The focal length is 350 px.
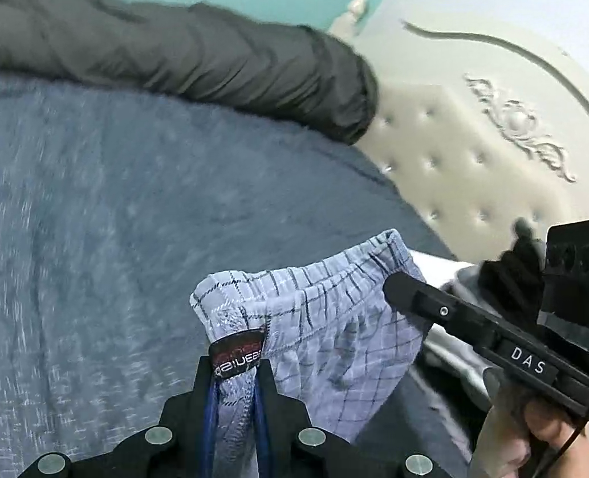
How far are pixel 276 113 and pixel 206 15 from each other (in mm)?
341

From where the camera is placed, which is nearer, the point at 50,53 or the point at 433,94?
the point at 50,53

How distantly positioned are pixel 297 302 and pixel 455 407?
1.420 feet

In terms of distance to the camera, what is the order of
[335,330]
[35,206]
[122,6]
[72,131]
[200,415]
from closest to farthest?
[200,415] < [335,330] < [35,206] < [72,131] < [122,6]

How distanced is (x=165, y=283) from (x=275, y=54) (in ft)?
2.347

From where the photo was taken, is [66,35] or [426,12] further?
[426,12]

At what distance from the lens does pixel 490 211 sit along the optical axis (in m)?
0.751

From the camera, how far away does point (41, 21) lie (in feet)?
1.559

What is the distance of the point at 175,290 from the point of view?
0.354 m

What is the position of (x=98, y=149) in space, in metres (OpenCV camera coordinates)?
(-0.294, -0.145, 0.460)

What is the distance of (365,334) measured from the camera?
0.146 metres

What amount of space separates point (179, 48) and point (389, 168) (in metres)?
0.641

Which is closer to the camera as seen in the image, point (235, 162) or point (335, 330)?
point (335, 330)

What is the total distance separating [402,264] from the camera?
0.560 ft

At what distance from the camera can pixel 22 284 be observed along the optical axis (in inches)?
9.71

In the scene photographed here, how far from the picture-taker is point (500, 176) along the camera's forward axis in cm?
73.0

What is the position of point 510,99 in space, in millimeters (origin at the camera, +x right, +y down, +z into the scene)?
(554, -352, 700)

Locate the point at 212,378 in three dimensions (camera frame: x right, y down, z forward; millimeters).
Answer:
(-22, 40, 91)

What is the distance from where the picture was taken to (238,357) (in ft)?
0.319

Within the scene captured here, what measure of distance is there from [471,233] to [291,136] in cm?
51.8

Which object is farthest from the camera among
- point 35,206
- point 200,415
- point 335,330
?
point 35,206

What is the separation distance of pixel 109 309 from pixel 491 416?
33.4cm

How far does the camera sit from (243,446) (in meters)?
0.095
